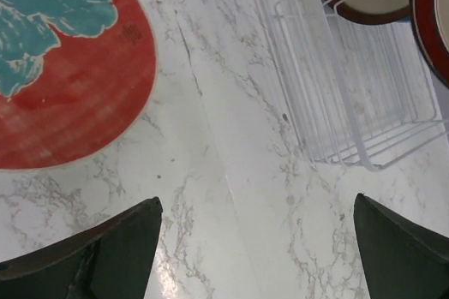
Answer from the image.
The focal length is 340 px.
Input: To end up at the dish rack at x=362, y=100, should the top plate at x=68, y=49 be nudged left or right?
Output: right
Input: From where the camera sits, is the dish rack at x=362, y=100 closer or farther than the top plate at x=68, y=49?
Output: farther
